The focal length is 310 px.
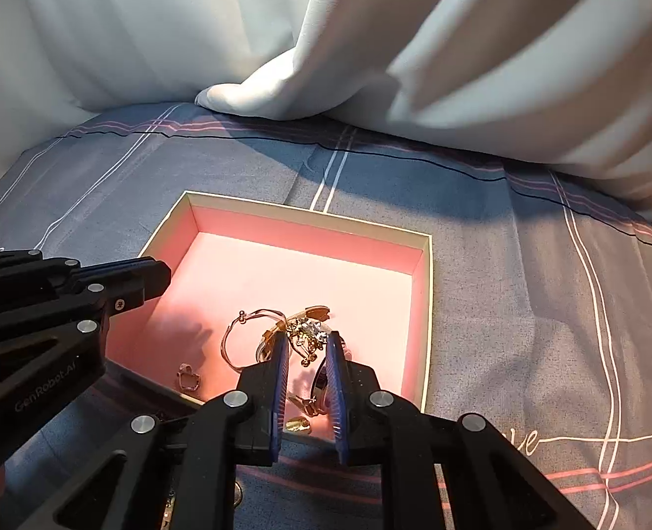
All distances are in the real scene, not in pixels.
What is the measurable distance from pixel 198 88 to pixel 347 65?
310 millimetres

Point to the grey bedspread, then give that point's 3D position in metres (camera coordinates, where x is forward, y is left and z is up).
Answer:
(528, 288), at (0.220, -0.175, -0.021)

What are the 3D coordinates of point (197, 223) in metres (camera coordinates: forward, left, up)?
(0.254, 0.114, 0.037)

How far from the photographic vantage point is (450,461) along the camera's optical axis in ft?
0.20

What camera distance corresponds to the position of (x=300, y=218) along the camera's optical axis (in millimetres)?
225

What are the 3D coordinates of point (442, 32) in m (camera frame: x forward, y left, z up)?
(0.172, -0.094, 0.178)

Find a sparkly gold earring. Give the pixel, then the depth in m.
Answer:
(306,336), 0.192 m

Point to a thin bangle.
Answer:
(246, 334)

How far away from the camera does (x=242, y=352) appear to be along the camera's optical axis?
199 millimetres

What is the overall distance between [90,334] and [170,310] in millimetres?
152

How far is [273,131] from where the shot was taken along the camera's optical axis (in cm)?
36.2

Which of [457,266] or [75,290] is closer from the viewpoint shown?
[75,290]

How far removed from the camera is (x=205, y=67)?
0.35 metres

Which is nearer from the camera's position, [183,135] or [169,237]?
[169,237]

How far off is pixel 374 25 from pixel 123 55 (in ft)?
1.31

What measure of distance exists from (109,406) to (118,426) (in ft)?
0.06

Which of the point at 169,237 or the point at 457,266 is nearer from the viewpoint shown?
the point at 169,237

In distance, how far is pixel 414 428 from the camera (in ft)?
0.22

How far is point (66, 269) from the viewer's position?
0.10 m

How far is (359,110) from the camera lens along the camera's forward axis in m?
0.32
